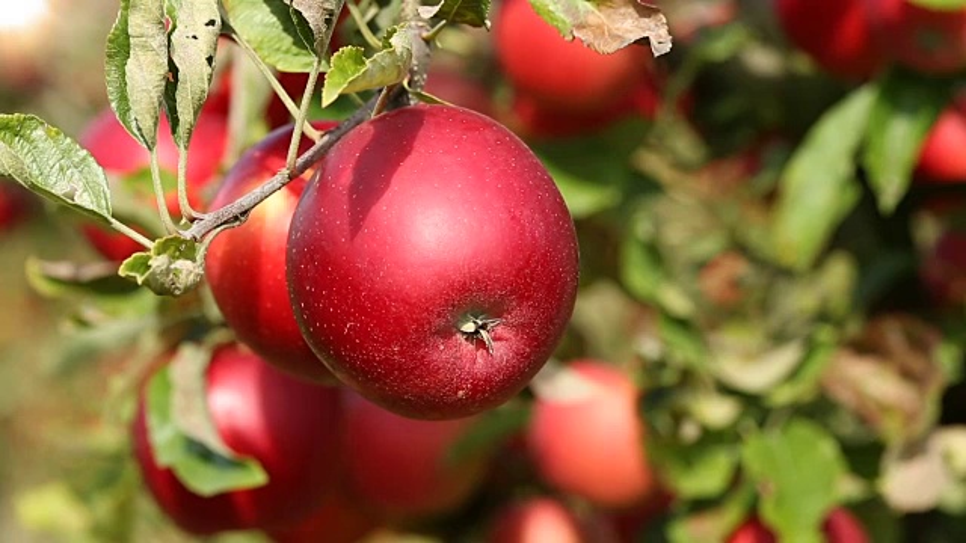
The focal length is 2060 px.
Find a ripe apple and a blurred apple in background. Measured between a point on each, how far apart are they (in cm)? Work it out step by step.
Ripe apple: at (433, 263), depth ≈ 51.6 cm
Blurred apple in background: at (590, 435), depth ≈ 93.9 cm
Offset across the image ≈ 9.8 cm
Depth offset = 93.9 - 51.6 = 42.3 cm
Total distance = sqrt(offset across the image^2 + depth offset^2) = sqrt(9.8^2 + 42.3^2) = 43.4 cm
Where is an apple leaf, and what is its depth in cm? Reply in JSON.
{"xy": [820, 181], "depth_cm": 82.2}
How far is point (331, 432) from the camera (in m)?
0.77
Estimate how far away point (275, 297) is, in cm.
58.5
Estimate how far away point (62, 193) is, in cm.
53.0
